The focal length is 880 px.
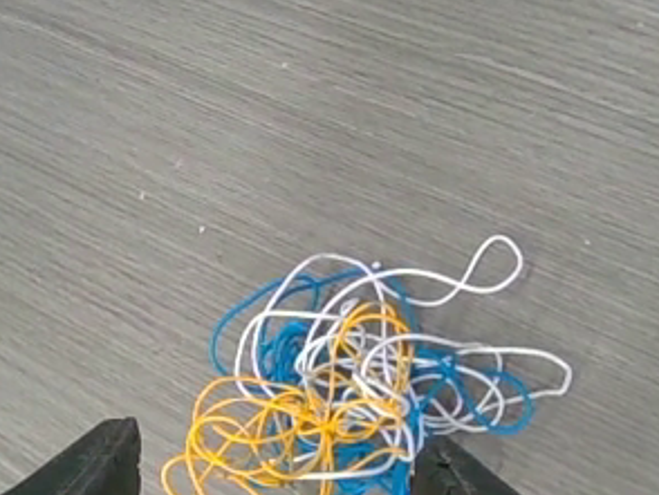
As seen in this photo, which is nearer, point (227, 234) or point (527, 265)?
point (527, 265)

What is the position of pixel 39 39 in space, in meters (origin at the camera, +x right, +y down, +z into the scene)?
(-0.139, -0.099, 0.426)

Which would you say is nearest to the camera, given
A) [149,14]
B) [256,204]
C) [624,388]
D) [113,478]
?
[113,478]

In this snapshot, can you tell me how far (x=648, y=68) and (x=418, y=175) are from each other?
3.65 inches

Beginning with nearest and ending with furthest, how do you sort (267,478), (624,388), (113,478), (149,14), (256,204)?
(113,478) < (624,388) < (267,478) < (256,204) < (149,14)

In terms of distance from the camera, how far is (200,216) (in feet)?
1.270

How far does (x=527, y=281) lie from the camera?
0.340 m

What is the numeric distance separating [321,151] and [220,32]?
0.240 feet

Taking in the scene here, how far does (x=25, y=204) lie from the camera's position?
1.371 ft

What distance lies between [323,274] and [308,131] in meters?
0.061

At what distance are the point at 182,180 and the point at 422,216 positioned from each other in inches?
4.32

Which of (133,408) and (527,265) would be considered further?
(133,408)

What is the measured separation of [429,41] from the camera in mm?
364

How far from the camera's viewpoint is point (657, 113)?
333 mm

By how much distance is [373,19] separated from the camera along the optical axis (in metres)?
0.373

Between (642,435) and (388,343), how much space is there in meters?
0.098

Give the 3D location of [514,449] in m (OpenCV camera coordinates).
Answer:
(0.070, 0.077, 0.333)

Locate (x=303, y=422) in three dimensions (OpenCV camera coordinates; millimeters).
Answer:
(-10, 64, 315)

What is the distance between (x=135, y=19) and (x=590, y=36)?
0.654 feet

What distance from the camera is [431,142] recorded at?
35.8cm

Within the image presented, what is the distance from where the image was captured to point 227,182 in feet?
1.263

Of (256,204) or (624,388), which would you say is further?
(256,204)

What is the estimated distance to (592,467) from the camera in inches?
12.73
